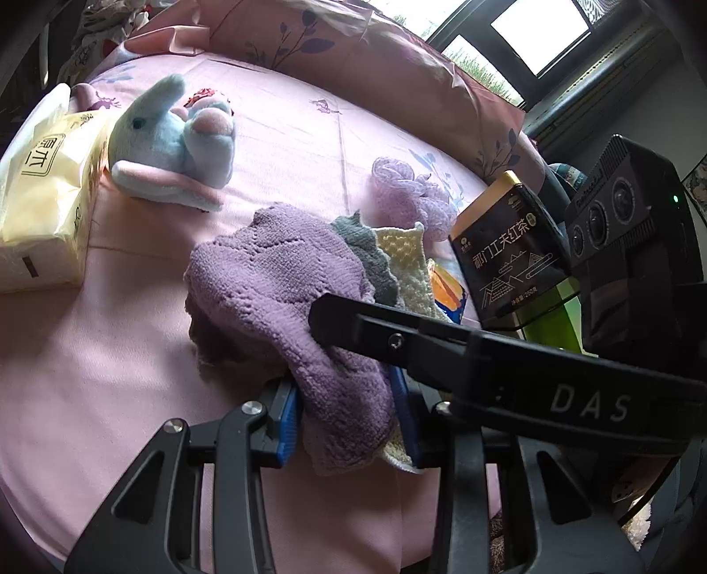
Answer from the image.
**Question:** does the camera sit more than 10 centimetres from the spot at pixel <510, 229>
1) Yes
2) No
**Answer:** 1

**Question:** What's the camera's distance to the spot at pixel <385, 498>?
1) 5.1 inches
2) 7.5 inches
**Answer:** 1

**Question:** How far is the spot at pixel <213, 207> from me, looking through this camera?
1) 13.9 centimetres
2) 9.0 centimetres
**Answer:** 1

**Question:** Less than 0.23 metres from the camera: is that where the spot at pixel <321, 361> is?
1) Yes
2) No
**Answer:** 1

